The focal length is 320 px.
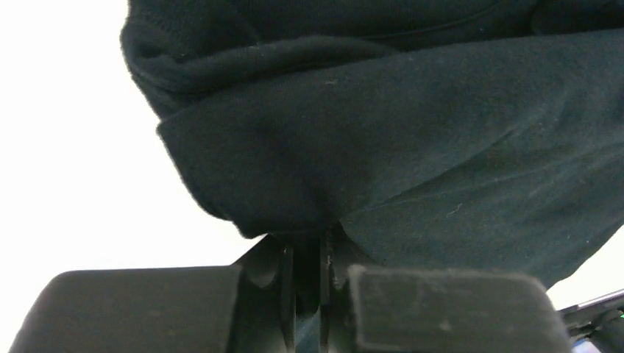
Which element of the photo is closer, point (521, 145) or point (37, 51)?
point (37, 51)

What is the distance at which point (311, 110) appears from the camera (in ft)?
0.337

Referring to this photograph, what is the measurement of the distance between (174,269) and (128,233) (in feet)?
0.381

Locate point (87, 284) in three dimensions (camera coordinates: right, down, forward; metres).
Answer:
(-0.023, 0.011, 0.033)

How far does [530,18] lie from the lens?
0.421 ft

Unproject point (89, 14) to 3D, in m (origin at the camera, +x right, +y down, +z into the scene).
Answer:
(-0.061, -0.044, 0.086)

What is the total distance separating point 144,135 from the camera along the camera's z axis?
109mm

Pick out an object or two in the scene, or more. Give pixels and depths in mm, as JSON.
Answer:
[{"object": "black cloth", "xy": [302, 176], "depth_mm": 108}]

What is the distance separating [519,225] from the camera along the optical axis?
184 mm

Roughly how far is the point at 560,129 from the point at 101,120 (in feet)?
0.613

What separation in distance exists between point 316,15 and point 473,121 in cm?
6.8

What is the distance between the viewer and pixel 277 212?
10.7 centimetres

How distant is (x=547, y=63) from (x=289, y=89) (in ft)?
0.345

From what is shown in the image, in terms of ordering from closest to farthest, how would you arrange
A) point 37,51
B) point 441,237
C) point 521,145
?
point 37,51 < point 521,145 < point 441,237

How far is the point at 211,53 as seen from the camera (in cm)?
10.0

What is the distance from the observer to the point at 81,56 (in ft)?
0.298

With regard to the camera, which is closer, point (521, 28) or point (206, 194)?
point (206, 194)

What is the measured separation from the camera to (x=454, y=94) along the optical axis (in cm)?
11.5
